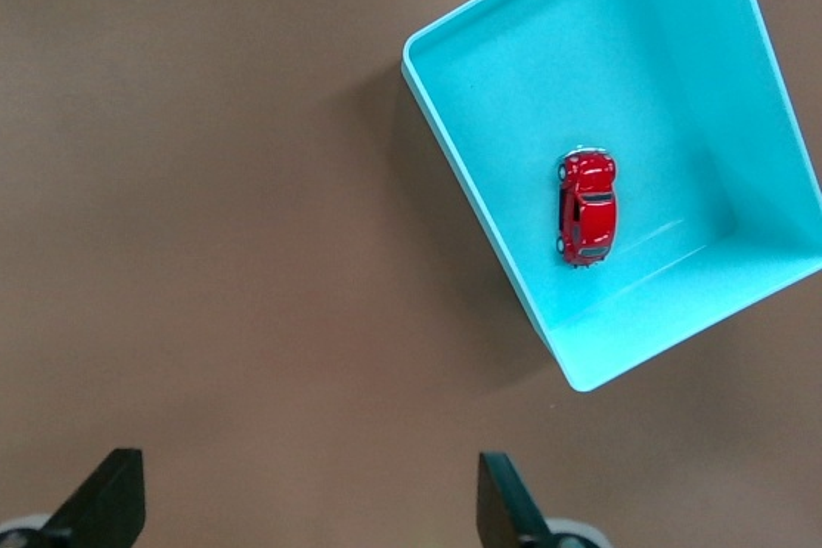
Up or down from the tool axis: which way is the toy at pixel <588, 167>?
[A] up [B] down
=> [A]
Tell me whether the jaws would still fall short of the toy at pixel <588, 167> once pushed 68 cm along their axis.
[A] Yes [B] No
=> [B]
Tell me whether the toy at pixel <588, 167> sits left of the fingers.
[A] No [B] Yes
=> [A]
